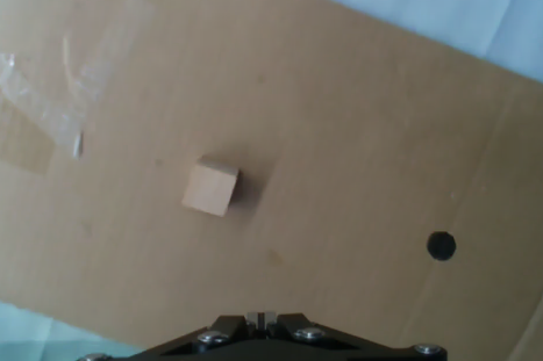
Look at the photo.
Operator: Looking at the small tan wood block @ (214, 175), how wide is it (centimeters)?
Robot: I'd estimate 3.1 centimeters.
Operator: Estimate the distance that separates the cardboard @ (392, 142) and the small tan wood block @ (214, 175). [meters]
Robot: 0.126 meters or so.
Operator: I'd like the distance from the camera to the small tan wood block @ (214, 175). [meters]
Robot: Maybe 0.360 meters.
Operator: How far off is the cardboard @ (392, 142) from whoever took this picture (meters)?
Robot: Roughly 0.367 meters from the viewpoint.
